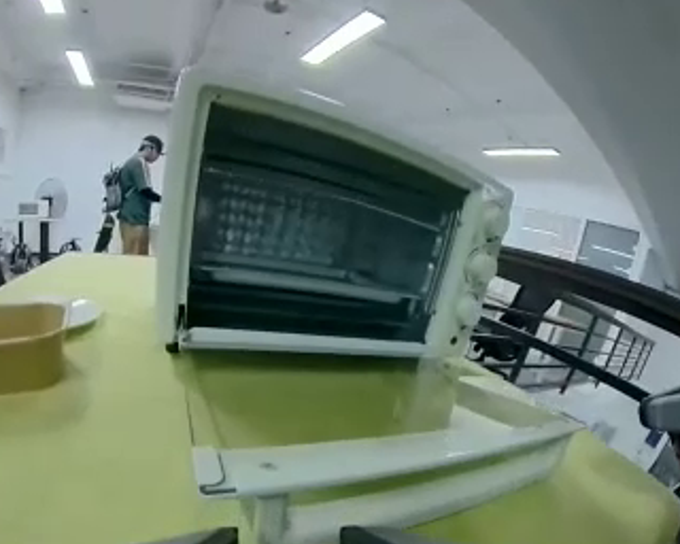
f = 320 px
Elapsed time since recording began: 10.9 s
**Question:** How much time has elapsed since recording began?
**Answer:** 10.9 seconds have elapsed since recording began.

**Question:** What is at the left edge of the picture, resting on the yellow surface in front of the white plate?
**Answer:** A tan, open-topped container

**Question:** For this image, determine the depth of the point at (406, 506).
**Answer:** About 15.4 centimeters.

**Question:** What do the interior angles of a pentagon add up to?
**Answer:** The interior angles of a pentagon add up to 540 degrees.

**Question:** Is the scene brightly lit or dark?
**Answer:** The scene is brightly lit, with long light fixtures on the ceiling.

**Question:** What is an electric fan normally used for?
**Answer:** It is normally used to move air and keep people cool.

